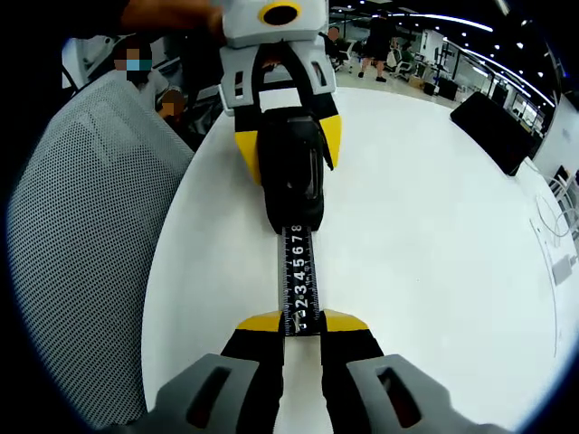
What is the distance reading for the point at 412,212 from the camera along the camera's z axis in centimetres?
16.8

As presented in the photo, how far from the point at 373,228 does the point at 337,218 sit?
0.109ft

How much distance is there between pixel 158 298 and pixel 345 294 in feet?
0.53

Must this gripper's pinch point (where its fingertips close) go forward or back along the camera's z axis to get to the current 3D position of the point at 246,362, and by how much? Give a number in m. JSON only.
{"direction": "back", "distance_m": 0.072}

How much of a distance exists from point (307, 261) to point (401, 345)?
9.8cm

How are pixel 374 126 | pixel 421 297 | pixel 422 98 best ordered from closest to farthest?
pixel 421 297
pixel 374 126
pixel 422 98

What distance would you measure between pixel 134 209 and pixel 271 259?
0.18 m

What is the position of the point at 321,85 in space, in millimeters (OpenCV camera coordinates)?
(21, -114, 131)

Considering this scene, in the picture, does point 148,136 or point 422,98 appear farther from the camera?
point 422,98

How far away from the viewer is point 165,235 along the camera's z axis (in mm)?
170

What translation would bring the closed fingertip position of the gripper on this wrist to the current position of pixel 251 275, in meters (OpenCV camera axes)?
(-0.039, -0.020, 0.018)

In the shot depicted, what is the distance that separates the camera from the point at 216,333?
0.12 meters

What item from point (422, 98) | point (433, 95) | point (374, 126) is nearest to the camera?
point (374, 126)

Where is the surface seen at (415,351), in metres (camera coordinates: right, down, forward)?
(0.089, 0.097, 0.098)

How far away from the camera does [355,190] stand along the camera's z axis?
187mm

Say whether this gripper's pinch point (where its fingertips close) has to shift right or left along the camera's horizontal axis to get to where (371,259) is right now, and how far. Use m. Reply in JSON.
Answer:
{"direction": "right", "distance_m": 0.056}

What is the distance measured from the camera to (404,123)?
0.28 metres

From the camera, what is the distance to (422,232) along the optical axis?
0.15 metres

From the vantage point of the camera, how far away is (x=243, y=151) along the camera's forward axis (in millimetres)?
139

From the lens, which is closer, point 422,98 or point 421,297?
point 421,297

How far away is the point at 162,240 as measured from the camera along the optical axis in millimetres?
167

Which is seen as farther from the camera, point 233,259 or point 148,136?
point 148,136

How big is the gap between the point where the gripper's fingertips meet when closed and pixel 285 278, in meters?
0.03

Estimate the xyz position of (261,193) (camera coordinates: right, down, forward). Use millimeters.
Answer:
(-35, -29, 192)

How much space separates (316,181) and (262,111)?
0.27 meters

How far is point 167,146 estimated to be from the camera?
216 millimetres
